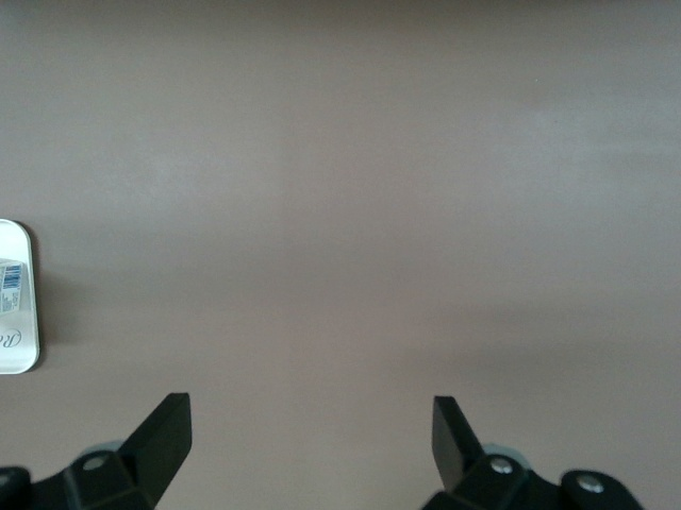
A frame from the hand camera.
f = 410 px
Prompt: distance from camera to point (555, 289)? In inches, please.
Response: 23.1 inches.

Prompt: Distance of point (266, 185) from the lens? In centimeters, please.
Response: 57.0 centimeters.

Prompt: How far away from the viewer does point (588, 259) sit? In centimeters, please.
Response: 58.4 centimeters.

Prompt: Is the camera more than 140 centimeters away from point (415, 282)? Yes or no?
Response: No.

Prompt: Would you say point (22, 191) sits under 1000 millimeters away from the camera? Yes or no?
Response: Yes.

